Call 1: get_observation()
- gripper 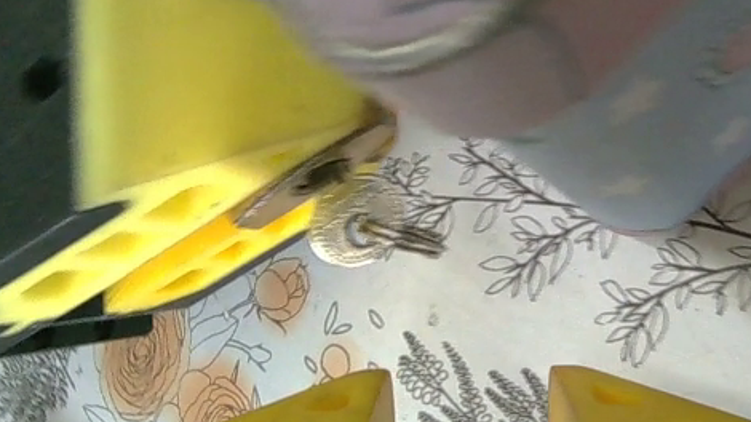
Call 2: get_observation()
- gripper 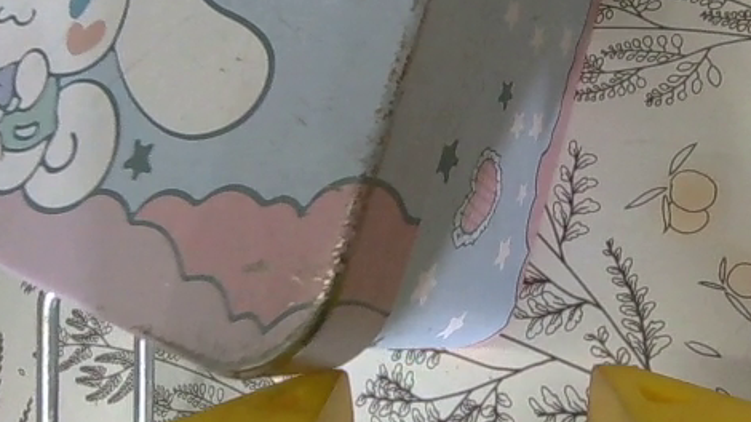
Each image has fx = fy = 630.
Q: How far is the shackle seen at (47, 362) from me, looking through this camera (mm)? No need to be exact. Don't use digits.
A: One hundred ninety-one millimetres
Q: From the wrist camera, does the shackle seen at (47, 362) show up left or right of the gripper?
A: Left
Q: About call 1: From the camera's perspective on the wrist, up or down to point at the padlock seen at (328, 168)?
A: Up
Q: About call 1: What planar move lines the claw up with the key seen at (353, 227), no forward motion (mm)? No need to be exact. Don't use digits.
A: Twenty millimetres left, sixteen millimetres up
